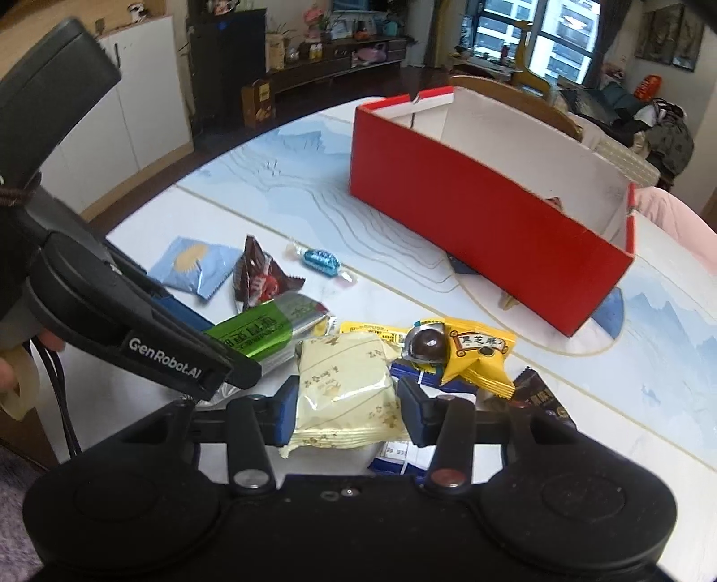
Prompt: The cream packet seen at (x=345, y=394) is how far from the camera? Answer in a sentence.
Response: The cream packet seen at (x=345, y=394) is at a depth of 132 mm.

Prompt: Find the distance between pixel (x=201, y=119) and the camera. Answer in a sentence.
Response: The camera depth at pixel (x=201, y=119) is 1924 mm.

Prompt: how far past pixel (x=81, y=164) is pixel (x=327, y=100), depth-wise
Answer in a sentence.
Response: Along the optical axis, pixel (x=327, y=100) lies beyond pixel (x=81, y=164) by 1272 mm.

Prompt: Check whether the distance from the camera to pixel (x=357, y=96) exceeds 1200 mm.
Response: Yes

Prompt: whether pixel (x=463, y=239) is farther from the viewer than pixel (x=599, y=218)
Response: No

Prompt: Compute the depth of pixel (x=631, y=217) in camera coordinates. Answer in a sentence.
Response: Pixel (x=631, y=217) sits 220 mm from the camera.

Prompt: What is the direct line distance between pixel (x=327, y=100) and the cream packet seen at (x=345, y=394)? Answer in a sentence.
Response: Measured point to point, pixel (x=327, y=100) and the cream packet seen at (x=345, y=394) are 2959 mm apart.

